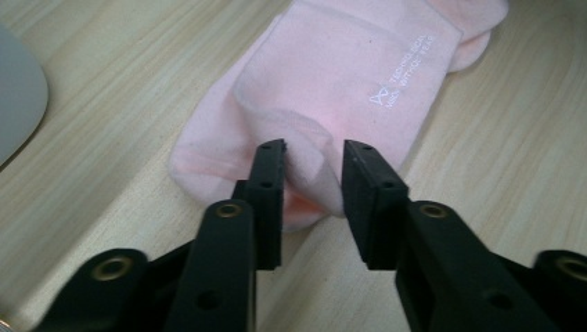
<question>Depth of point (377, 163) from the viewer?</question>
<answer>0.085 m.</answer>
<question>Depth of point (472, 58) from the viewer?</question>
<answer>0.155 m.</answer>
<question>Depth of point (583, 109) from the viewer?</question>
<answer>0.157 m.</answer>
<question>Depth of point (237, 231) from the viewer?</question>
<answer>0.063 m.</answer>
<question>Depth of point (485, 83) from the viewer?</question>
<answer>0.154 m.</answer>
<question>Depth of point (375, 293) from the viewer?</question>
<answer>0.122 m.</answer>
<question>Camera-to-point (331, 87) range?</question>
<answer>0.125 m.</answer>
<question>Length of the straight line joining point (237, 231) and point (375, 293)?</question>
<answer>0.084 m.</answer>
